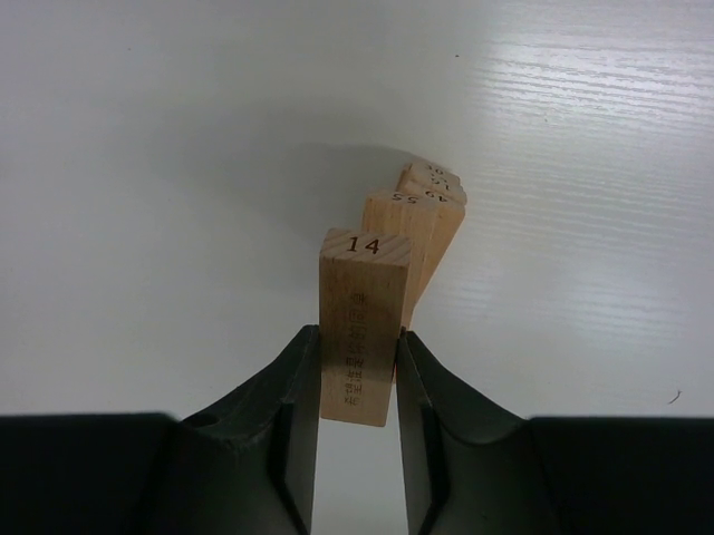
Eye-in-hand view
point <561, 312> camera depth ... 9.6 in
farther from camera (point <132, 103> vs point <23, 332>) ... point <23, 332>
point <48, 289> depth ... 12.0 in
